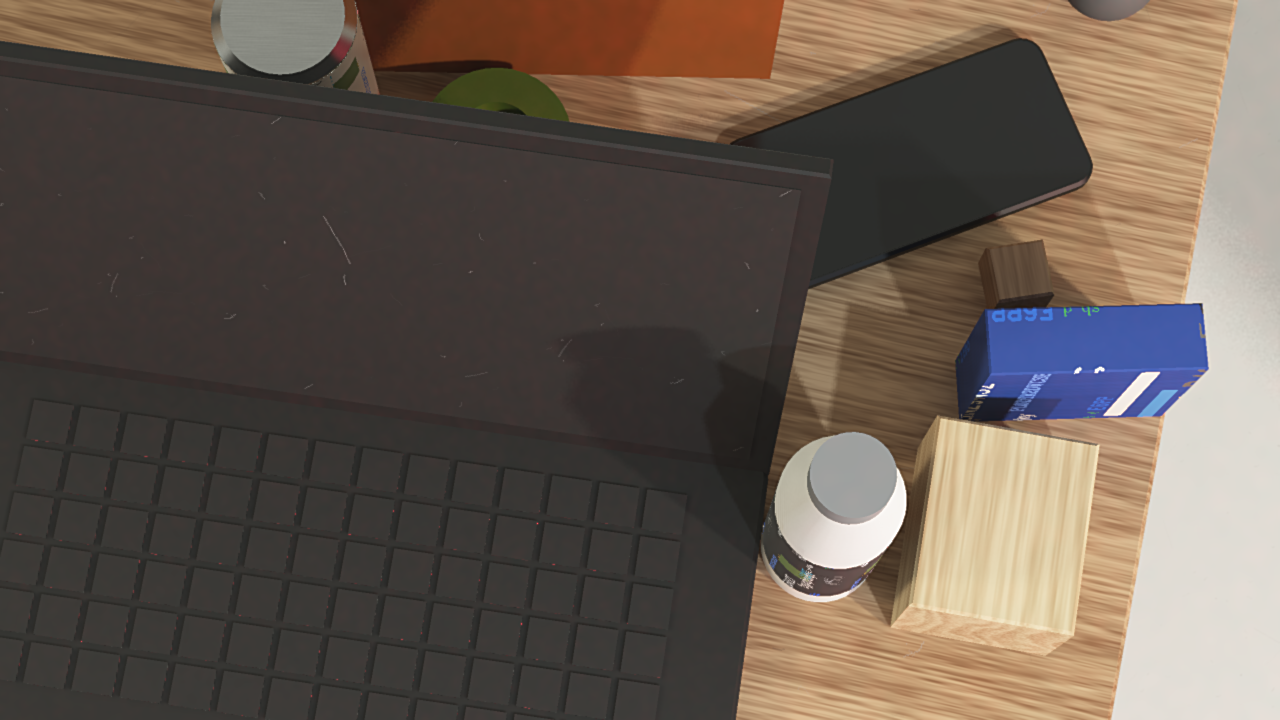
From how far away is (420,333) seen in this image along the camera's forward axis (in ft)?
2.90

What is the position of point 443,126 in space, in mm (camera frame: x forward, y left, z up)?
(774, 64, 77)

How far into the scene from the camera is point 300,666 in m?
0.92

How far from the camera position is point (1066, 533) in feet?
2.89

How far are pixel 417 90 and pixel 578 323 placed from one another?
6.89 inches

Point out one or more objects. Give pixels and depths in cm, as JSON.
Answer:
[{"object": "phone", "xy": [936, 155], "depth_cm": 97.4}, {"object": "bottle", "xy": [832, 516], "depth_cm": 81.0}]

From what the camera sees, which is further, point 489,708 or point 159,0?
point 159,0

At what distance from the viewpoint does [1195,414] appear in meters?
1.74

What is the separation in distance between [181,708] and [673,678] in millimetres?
191

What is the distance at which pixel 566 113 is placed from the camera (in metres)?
0.97

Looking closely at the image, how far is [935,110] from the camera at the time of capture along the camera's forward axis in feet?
3.21

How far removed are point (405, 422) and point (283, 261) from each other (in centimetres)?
11.1

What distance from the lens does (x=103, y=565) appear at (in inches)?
36.35

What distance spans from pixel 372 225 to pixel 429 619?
0.578 feet

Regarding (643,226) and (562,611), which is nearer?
(643,226)

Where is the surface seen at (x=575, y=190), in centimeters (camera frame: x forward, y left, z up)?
(79.3, 2.2, 5.7)

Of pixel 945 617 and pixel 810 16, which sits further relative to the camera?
pixel 810 16

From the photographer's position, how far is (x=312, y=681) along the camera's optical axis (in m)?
0.91
